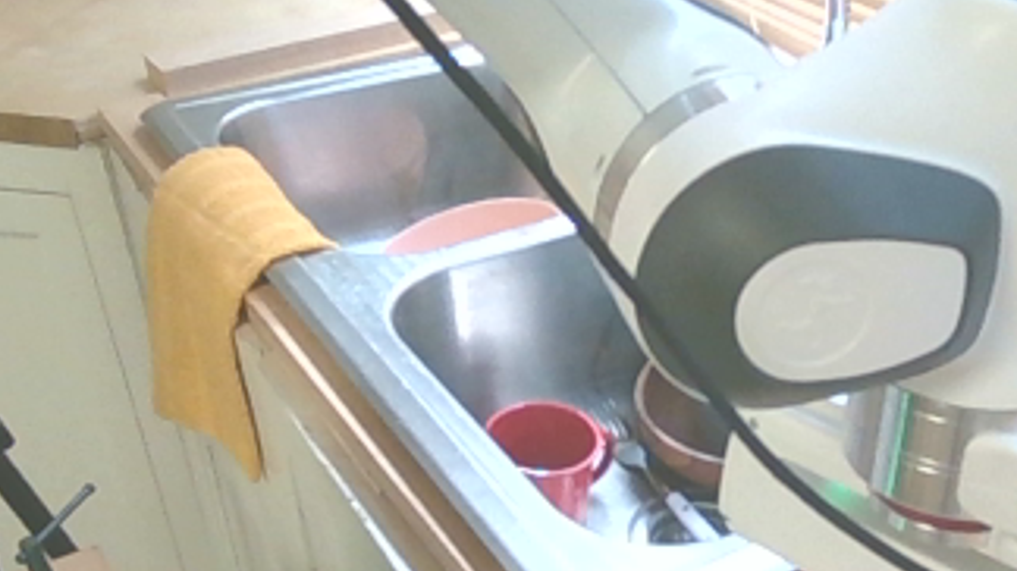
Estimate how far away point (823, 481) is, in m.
0.503
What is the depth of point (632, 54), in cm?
42.3
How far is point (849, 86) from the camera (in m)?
0.356
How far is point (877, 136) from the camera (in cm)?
35.3
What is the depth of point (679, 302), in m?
0.355
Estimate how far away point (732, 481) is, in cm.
53.6
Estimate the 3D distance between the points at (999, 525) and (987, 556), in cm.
3.7
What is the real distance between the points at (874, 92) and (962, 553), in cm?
19.1
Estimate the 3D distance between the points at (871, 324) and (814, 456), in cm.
14.4
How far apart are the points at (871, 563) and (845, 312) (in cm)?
17.0
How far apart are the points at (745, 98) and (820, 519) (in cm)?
20.2
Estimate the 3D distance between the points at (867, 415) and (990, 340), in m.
0.058
